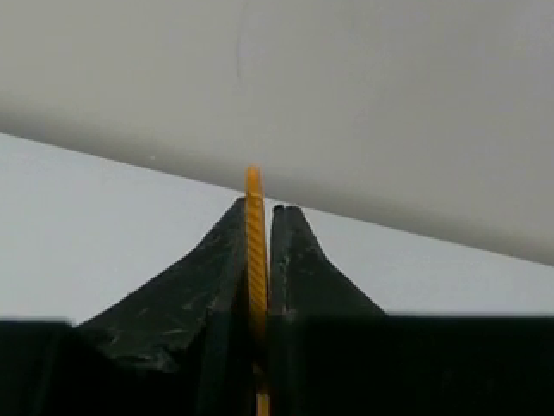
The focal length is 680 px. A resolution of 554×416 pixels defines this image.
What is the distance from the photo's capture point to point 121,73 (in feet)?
1.618

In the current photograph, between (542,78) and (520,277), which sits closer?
(542,78)

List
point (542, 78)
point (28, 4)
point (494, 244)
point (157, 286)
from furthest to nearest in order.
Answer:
1. point (494, 244)
2. point (28, 4)
3. point (542, 78)
4. point (157, 286)

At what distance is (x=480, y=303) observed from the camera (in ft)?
1.559

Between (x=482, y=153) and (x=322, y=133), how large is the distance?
0.114 metres

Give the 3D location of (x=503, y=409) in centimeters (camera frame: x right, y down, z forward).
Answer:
(1.1, 0.9, 3.2)

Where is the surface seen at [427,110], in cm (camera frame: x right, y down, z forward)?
(10.3, -6.7, 45.6)

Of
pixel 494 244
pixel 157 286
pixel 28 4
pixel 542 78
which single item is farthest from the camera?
pixel 494 244

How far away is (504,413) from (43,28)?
50.5cm

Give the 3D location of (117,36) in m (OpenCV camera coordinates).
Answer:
(-0.113, -0.122, 0.474)

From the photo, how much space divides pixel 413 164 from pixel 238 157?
5.22 inches

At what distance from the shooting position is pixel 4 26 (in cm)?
49.0

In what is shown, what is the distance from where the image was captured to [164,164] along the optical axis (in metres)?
0.540

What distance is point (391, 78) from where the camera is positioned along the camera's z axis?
0.446 m

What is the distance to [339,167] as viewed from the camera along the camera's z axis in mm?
505

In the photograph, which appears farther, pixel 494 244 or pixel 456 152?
pixel 494 244

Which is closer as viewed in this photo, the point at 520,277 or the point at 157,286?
the point at 157,286

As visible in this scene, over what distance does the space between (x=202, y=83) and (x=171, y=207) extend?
93 millimetres

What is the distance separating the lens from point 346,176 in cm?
50.8

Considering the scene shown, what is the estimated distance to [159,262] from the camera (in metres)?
0.460

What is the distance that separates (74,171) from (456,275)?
29.4 centimetres

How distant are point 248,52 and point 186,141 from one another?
9.8 cm

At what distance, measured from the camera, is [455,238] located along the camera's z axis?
1.718 ft
